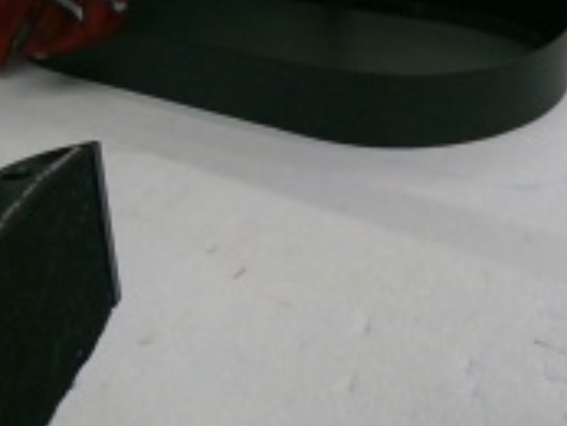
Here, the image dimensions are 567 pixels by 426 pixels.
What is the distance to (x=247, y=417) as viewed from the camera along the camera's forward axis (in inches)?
6.46

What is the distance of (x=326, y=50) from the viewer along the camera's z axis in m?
0.340

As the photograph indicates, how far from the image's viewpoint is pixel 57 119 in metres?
0.298

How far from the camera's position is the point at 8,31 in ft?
1.086

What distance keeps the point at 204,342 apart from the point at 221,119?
0.123 m

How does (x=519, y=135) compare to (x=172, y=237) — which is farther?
(x=519, y=135)

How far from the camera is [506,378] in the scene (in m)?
0.165

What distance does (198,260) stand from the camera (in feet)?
0.697

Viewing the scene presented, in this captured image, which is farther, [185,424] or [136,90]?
[136,90]

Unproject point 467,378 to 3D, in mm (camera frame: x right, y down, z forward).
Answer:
(43, 38, 166)

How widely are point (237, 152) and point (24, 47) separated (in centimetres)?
13.3

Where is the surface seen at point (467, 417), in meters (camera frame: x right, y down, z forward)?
(0.041, 0.045, 0.157)

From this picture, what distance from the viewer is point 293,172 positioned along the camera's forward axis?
0.818 ft

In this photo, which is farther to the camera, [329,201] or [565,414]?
[329,201]

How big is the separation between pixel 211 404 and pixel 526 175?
0.431 ft

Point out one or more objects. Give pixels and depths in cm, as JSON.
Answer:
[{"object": "tray", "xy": [457, 90], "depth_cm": 24.2}]

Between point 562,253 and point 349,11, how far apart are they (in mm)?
225

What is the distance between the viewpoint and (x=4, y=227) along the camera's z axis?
73 millimetres
